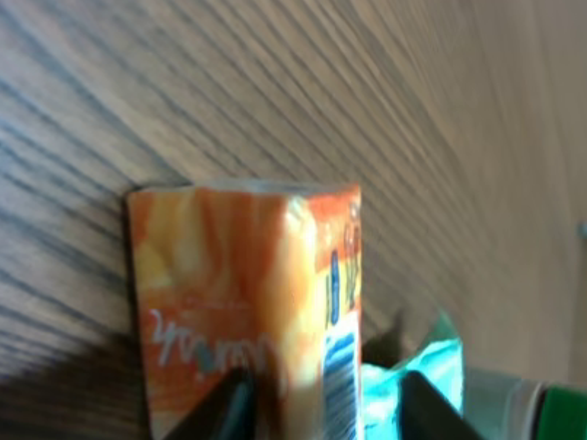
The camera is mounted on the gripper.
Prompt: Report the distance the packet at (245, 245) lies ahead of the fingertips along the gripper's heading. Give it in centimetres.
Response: Roughly 0.6 centimetres ahead of the tips.

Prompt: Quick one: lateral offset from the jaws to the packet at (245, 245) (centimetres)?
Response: Best guess: 1.6 centimetres left.

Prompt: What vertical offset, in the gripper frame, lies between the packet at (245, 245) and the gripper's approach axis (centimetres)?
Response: Around 3.0 centimetres up, I think.

